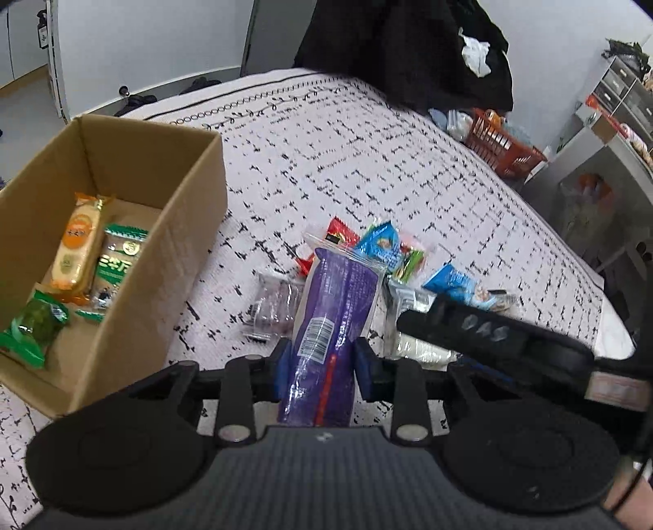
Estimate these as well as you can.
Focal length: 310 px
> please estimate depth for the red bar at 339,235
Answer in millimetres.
268
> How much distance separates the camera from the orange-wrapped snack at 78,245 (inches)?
7.0
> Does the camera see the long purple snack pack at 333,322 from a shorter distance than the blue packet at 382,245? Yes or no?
Yes
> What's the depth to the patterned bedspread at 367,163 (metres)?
0.352
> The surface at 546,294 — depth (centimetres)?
31.0
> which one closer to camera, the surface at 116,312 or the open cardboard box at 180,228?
surface at 116,312
